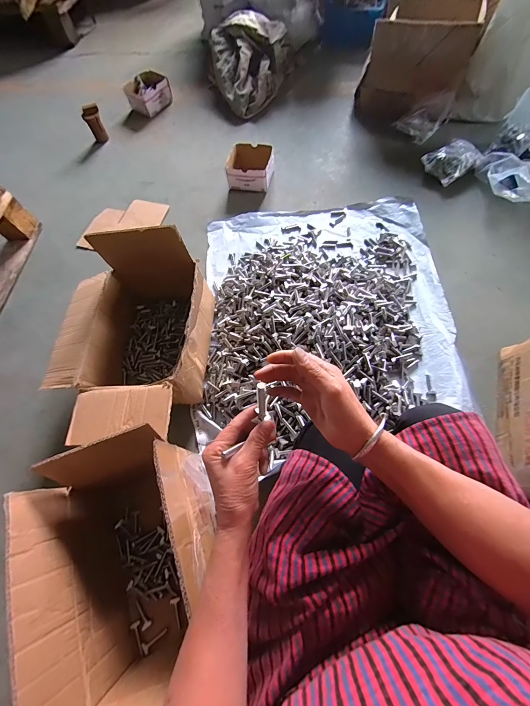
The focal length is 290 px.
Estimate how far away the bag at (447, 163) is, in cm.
102.1
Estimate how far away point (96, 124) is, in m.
1.20
